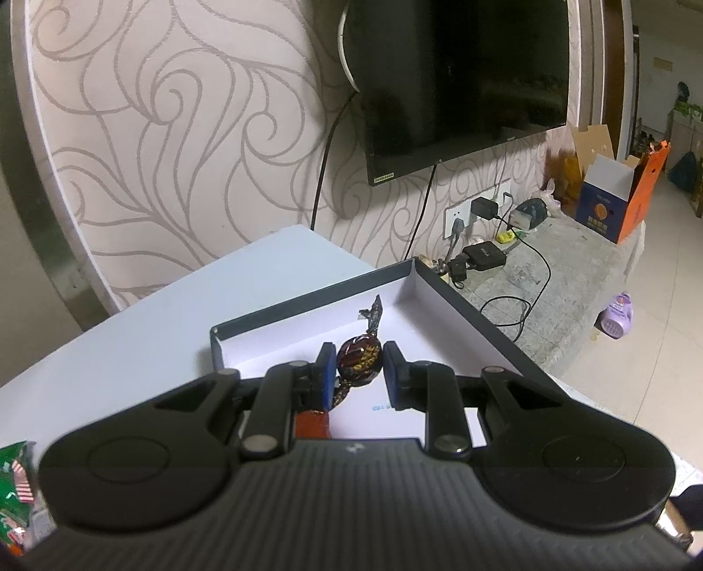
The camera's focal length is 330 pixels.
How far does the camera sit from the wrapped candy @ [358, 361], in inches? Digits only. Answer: 5.5
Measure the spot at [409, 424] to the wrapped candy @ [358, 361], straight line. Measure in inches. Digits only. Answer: 3.0
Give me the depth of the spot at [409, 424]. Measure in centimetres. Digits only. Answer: 18.3
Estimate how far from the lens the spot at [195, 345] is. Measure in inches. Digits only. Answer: 10.2
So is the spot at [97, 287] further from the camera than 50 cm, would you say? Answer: No
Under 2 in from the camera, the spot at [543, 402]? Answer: No
